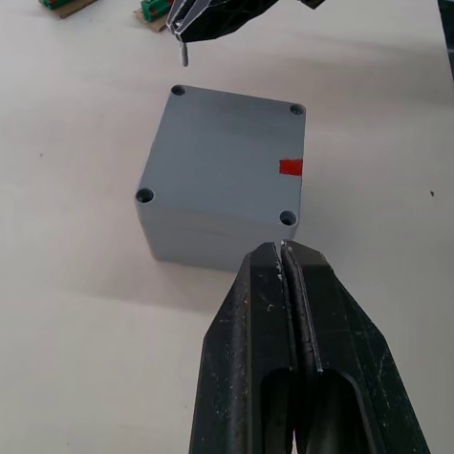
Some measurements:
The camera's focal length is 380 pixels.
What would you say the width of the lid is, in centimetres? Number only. 6.7
